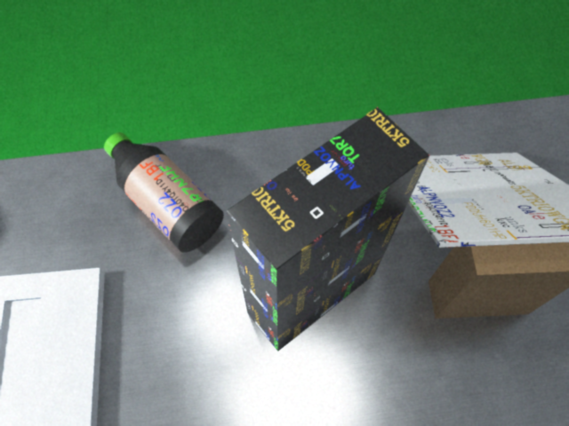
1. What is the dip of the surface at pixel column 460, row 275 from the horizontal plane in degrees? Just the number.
90
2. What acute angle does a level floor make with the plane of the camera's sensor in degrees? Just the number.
26
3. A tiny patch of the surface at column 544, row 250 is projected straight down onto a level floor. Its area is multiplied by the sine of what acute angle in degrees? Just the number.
90
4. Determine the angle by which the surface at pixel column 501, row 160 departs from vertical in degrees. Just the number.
49
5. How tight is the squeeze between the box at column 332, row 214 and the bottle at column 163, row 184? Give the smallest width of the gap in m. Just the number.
0.094
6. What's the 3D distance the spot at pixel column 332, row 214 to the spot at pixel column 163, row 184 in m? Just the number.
0.274
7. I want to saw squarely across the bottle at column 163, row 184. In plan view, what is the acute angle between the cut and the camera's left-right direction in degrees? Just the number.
45
